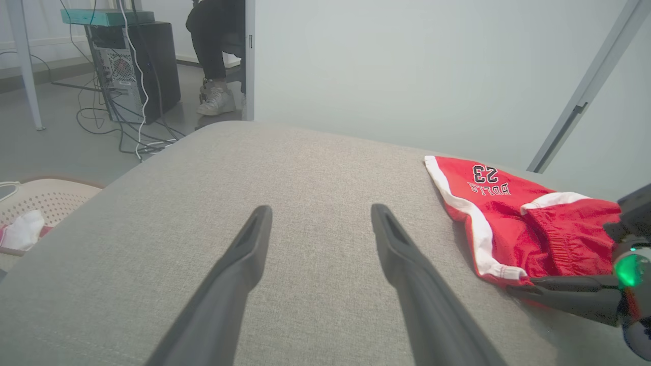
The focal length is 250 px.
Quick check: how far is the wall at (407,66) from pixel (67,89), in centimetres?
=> about 233 centimetres
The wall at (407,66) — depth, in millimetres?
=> about 738 millimetres
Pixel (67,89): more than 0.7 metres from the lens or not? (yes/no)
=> yes
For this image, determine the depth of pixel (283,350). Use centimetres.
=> about 19 centimetres
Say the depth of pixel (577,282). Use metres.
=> about 0.21 metres
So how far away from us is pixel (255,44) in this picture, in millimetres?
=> about 769 millimetres
